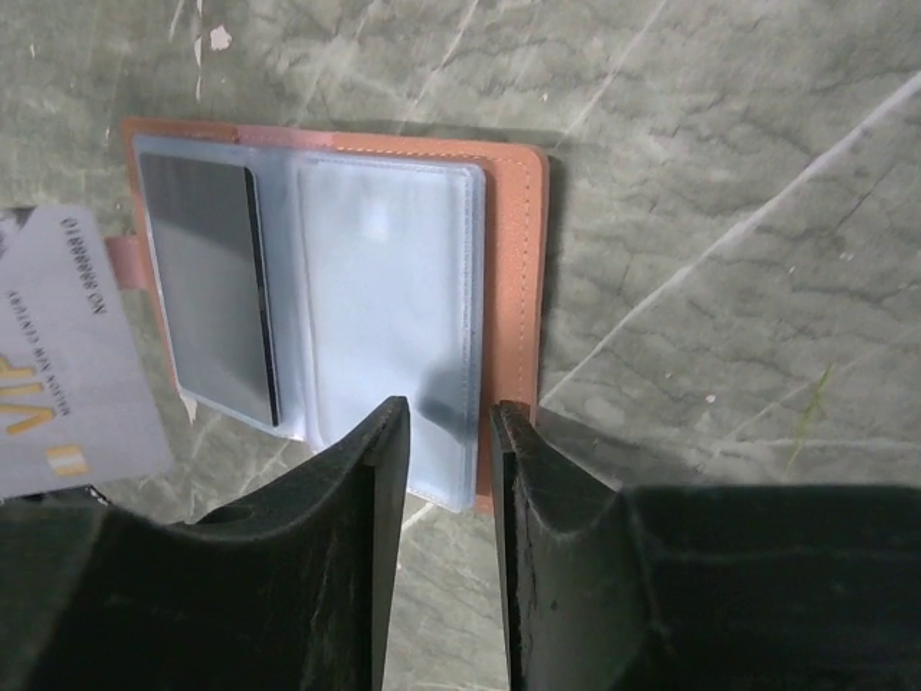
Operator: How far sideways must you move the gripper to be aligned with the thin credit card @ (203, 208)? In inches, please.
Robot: Left 3.1 inches.
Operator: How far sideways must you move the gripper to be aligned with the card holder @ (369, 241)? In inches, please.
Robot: Left 0.9 inches.
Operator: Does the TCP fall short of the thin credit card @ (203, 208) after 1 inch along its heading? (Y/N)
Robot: Y.
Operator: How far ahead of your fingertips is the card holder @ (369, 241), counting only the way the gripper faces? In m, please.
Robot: 0.032 metres.
